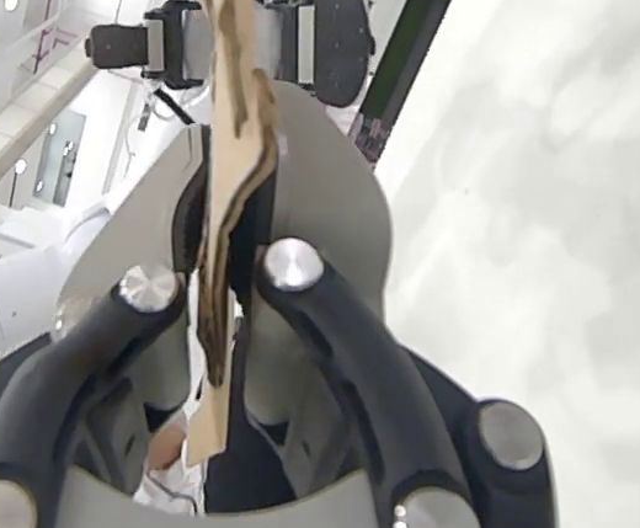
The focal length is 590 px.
(1) Is the spot at pixel (129, 312) nearer the camera than the spot at pixel (12, 310), or is it the reverse?
Solution: the spot at pixel (129, 312)
(2) Tell me how far it is between the spot at pixel (496, 360) and the spot at pixel (362, 405).
Solution: approximately 13.9 inches
(3) Tell me the distance from the viewpoint to the spot at pixel (629, 110).
Solution: approximately 12.7 inches
